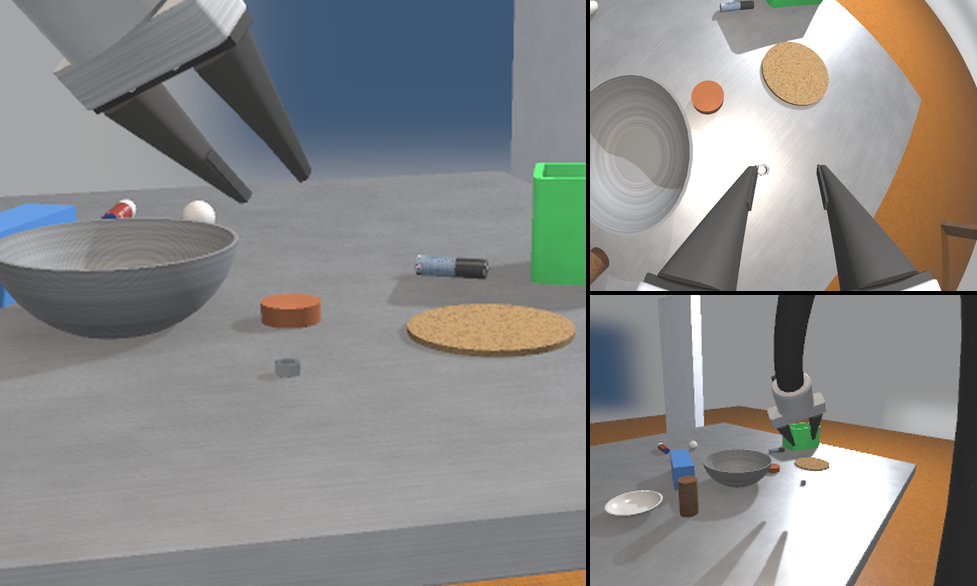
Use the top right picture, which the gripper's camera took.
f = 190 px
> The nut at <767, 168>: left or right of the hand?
My answer: left.
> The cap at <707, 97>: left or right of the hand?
My answer: left.
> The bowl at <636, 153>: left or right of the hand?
My answer: left.
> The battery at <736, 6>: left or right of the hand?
My answer: left.
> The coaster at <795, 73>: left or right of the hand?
My answer: right.
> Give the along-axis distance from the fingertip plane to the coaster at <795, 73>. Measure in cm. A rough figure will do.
Roughly 16 centimetres.
